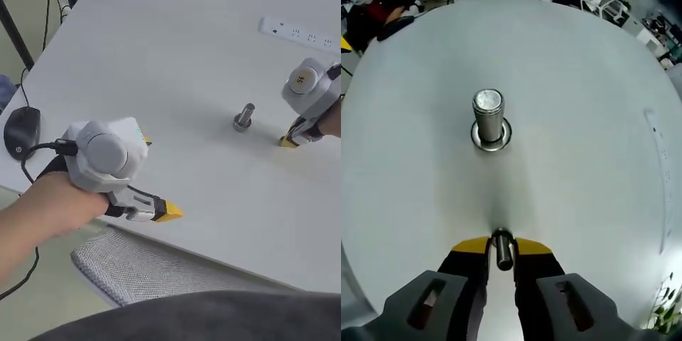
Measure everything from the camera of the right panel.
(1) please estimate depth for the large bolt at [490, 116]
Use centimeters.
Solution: It's roughly 8.4 cm from the lens.
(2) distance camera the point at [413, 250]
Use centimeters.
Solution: 11.9 cm from the camera.
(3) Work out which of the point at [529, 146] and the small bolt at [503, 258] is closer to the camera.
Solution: That's the small bolt at [503, 258].
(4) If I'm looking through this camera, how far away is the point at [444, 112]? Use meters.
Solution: The camera is 0.143 m from the point at [444, 112].
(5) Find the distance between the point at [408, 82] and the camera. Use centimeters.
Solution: About 14.4 cm from the camera.
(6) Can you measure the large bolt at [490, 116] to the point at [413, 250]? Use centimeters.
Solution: approx 15.4 cm
